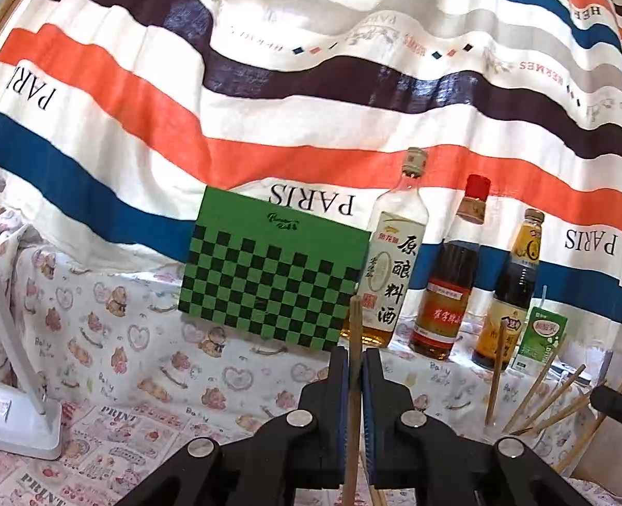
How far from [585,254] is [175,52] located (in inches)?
26.23

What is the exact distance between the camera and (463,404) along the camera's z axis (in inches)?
14.08

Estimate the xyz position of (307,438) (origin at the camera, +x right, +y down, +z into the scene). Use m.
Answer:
(-0.002, 0.047, 0.071)

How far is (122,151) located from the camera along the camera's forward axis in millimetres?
317

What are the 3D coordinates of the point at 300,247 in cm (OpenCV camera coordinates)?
(-1.0, -0.6, 30.8)

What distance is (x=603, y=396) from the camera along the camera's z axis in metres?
0.14

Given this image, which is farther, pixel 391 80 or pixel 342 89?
pixel 391 80

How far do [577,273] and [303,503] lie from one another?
52.7cm

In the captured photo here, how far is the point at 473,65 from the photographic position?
0.37 m

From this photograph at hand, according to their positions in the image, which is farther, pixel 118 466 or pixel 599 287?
pixel 599 287

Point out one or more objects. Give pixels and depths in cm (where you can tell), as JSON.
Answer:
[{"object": "wooden chopstick", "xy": [352, 425]}, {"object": "green checkered box", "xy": [275, 281], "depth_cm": 31.0}]

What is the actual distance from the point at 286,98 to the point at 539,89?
0.39 m

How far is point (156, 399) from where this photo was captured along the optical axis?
0.33 m

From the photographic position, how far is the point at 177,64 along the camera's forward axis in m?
0.31

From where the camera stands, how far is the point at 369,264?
370 millimetres

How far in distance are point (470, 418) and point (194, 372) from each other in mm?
371

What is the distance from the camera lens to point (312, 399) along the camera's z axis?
3.40 inches

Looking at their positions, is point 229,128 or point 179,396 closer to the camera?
point 179,396
